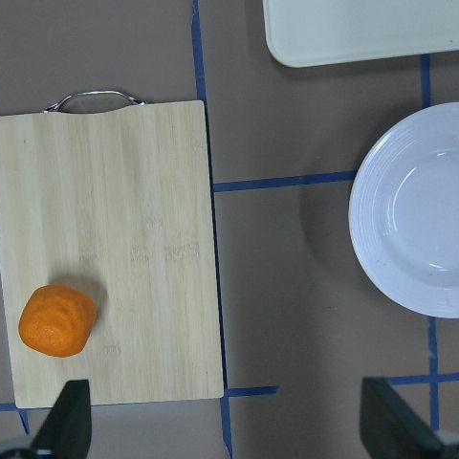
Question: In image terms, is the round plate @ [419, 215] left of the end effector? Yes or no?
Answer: no

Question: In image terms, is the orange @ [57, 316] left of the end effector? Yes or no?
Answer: yes

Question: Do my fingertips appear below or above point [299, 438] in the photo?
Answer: above

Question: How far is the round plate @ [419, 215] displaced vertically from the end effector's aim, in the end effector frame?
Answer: up by 3.7 centimeters

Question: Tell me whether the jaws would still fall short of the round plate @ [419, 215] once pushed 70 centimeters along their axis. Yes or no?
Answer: no

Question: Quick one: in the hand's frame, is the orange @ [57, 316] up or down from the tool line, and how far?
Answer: down by 5.6 centimeters

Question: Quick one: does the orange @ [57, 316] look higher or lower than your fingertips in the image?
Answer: higher

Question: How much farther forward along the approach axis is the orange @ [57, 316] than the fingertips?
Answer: 26.6 centimeters

